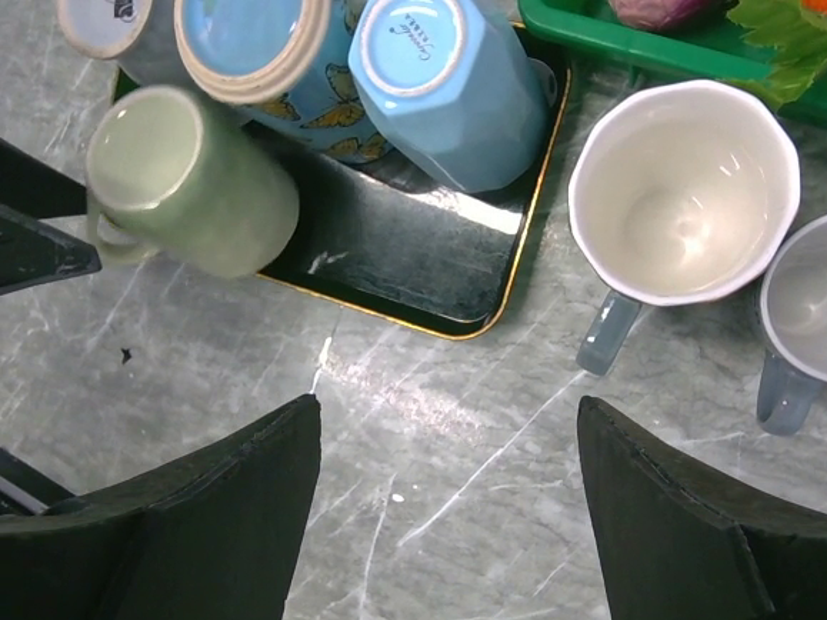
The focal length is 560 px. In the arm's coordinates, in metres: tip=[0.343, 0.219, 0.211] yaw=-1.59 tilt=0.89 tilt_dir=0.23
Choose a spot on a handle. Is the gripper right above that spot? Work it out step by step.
Handle: at (604, 339)
Going straight down, the gripper lands at: (559, 363)
Error right in the image: about 0.034 m
Error up in the image: about 0.017 m
Image right, in the arm's axes = (cos(yaw), sin(yaw)) = (cos(-1.59), sin(-1.59)) = (-0.019, -1.000)
Image up, in the arm's axes = (-sin(yaw), cos(yaw)) = (1.000, -0.019)
Move = error right * image right + error up * image up = 0.034 * (-0.019, -1.000) + 0.017 * (1.000, -0.019) = (0.016, -0.034) m
Target = tip + move = (0.343, 0.219) + (0.016, -0.034) = (0.359, 0.185) m
Length of the move = sqrt(0.016^2 + (-0.034)^2) = 0.038 m
Lined up (within 0.02 m)? 0.038 >= 0.02, so no
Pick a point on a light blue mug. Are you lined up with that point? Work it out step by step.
Light blue mug: at (267, 57)
Going straight down, the gripper lands at: (559, 363)
Error right in the image: about -0.111 m
Error up in the image: about 0.142 m
Image right, in the arm's axes = (cos(yaw), sin(yaw)) = (cos(-1.59), sin(-1.59)) = (-0.019, -1.000)
Image up, in the arm's axes = (-sin(yaw), cos(yaw)) = (1.000, -0.019)
Move = error right * image right + error up * image up = -0.111 * (-0.019, -1.000) + 0.142 * (1.000, -0.019) = (0.144, 0.108) m
Target = tip + move = (0.343, 0.219) + (0.144, 0.108) = (0.487, 0.327) m
Length of the move = sqrt(0.144^2 + 0.108^2) = 0.180 m
Lined up (within 0.02 m)? 0.180 >= 0.02, so no
